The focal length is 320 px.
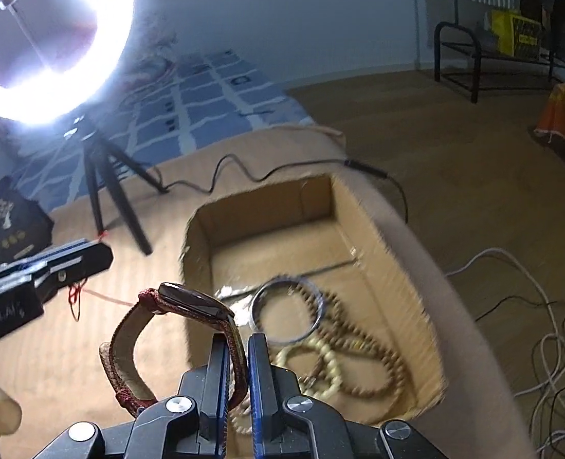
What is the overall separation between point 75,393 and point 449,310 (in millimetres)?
406

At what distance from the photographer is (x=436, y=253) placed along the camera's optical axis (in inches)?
28.39

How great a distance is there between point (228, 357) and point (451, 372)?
0.777ft

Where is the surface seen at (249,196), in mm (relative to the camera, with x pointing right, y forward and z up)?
(-36, 346, 37)

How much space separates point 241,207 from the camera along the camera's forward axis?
352 mm

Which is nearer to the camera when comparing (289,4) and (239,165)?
(239,165)

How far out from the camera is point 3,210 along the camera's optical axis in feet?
1.26

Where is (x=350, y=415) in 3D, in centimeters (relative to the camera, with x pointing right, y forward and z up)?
(5.9, 21.6, -14.4)

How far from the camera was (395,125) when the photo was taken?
119.9 centimetres

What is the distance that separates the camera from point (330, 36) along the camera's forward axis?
1.50 m

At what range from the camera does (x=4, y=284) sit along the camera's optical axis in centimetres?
9.4

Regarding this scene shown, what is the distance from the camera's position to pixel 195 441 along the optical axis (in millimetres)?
64

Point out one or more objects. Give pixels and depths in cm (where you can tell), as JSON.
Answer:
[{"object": "wristwatch", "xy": [173, 331], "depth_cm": 30.2}, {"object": "tripod", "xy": [111, 182], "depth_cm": 36.4}, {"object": "blue ring", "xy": [286, 310]}]

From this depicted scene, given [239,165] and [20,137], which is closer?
[239,165]

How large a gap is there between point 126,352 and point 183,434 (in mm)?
62

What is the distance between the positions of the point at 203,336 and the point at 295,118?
0.50 meters

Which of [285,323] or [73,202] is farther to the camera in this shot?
[73,202]

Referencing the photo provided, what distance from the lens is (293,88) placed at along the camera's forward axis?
1.63 meters
